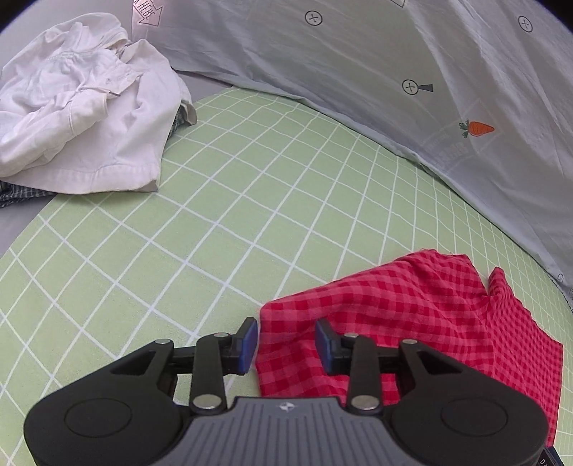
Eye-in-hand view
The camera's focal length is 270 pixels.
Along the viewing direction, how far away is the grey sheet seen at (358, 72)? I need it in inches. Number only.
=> 13.9
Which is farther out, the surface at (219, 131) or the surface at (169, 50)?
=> surface at (169, 50)
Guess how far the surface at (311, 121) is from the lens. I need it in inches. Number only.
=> 15.4
